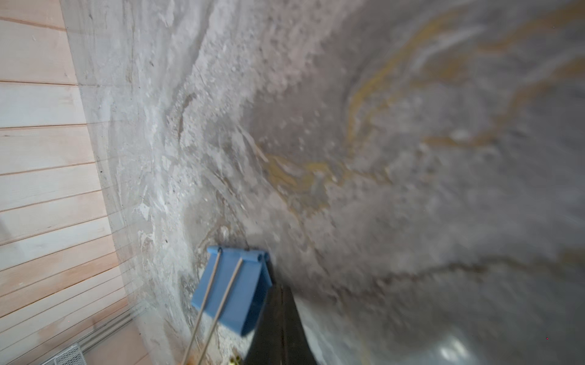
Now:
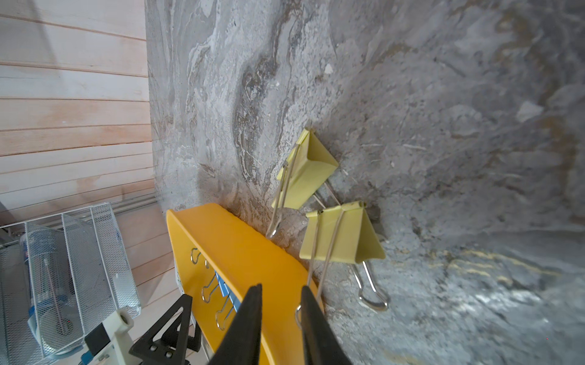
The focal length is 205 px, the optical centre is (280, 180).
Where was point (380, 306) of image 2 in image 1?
out of view
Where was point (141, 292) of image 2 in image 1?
out of view
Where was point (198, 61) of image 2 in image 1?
[146, 243]
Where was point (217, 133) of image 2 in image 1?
[171, 304]
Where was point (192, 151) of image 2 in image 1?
[155, 303]
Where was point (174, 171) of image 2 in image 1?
[143, 308]
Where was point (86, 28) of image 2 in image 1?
[42, 200]
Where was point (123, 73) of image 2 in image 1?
[83, 221]
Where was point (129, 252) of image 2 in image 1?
out of view
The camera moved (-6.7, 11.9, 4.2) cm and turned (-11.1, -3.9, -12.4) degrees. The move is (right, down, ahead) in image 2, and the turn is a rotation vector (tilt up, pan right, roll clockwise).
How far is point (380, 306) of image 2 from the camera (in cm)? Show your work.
Match in image 1: out of view, so can't triangulate
Depth ≈ 13.5 cm
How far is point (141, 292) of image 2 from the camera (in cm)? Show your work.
Match in image 1: out of view, so can't triangulate
Depth ≈ 67.0 cm
